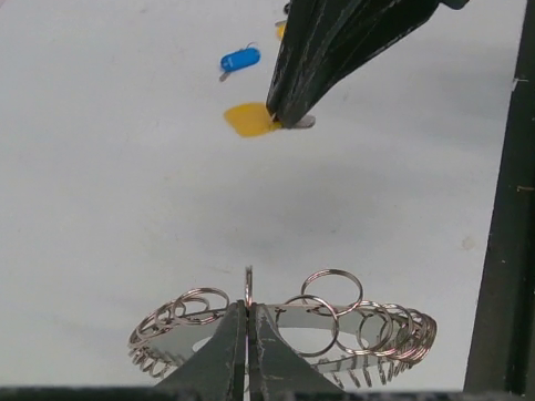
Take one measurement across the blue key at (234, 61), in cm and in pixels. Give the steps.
True size: about 5.1 cm
Edge pixels: (220, 67), (260, 52)
Apparent size = sqrt((260 - 220)^2 + (67 - 52)^2) = 43 px
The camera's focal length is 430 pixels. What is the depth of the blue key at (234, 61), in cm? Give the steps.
Depth = focal length * true size / apparent size = 430 * 5.1 / 43 = 51.0 cm
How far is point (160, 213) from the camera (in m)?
0.46
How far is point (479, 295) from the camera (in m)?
0.37
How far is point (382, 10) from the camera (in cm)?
18.3
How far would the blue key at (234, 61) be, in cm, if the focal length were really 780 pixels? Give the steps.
Depth = focal length * true size / apparent size = 780 * 5.1 / 43 = 92.5 cm
